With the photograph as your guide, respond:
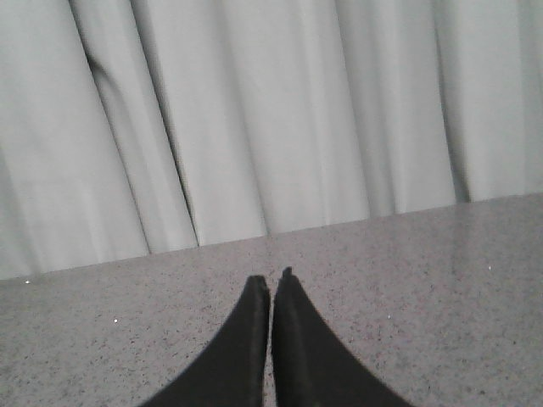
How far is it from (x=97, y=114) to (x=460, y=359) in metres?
0.511

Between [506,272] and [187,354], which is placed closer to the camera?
[187,354]

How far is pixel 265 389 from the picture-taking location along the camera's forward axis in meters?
0.325

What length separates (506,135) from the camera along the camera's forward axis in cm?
60.7

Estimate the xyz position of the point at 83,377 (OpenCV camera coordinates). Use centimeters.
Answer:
(-16.6, 16.8, 37.2)

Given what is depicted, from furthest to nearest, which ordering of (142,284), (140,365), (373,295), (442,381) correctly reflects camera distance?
(142,284) → (373,295) → (140,365) → (442,381)

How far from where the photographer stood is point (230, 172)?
59.8cm

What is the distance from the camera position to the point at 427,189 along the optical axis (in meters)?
0.629

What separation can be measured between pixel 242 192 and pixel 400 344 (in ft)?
1.054

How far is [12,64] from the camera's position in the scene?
21.83 inches

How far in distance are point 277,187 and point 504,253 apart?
307 millimetres

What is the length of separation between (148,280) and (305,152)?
279 mm

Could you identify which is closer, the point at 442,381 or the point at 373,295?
the point at 442,381

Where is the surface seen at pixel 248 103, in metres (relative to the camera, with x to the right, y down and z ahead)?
(-0.035, -0.120, 0.607)

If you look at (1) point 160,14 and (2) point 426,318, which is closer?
(2) point 426,318

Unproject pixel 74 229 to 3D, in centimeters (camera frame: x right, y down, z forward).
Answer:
(-28.7, 6.2, 61.2)

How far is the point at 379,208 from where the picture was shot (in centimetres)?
64.9

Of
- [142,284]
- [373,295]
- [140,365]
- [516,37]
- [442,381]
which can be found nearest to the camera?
[442,381]

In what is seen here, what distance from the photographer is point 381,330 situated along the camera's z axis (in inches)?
14.73

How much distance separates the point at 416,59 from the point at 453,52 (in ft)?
0.204

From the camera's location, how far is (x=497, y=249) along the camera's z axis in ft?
1.592

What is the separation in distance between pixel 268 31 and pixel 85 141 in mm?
294

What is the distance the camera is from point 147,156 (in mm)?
584
